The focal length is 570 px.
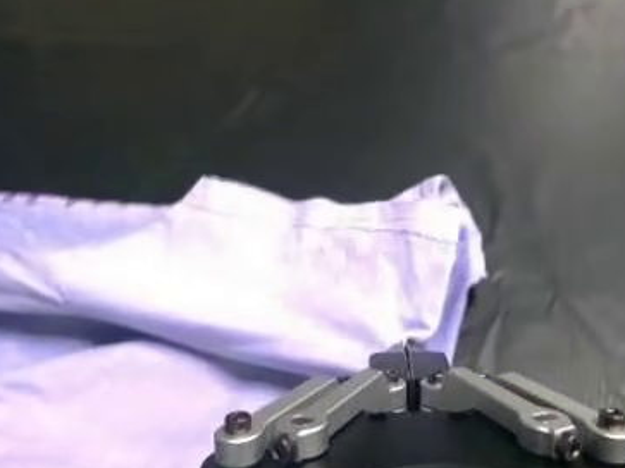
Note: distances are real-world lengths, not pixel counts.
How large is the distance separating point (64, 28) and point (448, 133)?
38.1 centimetres

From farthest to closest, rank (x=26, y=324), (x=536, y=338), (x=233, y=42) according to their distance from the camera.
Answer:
(x=233, y=42), (x=26, y=324), (x=536, y=338)

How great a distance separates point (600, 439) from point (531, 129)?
0.25 metres

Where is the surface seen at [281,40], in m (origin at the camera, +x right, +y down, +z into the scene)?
(-0.024, -0.159, 0.468)

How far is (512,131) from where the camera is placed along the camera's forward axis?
0.35 meters

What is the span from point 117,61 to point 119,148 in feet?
0.40

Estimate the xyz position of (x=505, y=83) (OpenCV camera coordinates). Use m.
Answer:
(0.136, -0.106, 0.382)

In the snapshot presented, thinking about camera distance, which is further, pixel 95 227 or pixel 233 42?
pixel 233 42

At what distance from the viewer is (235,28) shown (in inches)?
19.38

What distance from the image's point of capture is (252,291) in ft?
0.84

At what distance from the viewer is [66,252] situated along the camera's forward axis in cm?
28.0

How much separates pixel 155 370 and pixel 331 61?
26.8cm

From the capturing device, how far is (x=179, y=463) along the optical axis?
252mm

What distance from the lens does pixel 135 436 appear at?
0.863ft

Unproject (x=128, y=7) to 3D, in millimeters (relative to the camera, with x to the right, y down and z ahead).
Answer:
(-171, -213, 549)

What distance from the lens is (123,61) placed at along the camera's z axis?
0.48 metres

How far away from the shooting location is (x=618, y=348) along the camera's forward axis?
23.8 centimetres

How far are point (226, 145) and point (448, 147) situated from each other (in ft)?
0.48

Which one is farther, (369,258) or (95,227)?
(95,227)

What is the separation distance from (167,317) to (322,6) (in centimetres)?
33.9

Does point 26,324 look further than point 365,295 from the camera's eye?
Yes

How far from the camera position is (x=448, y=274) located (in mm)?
259

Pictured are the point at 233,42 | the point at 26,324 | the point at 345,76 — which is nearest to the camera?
the point at 26,324
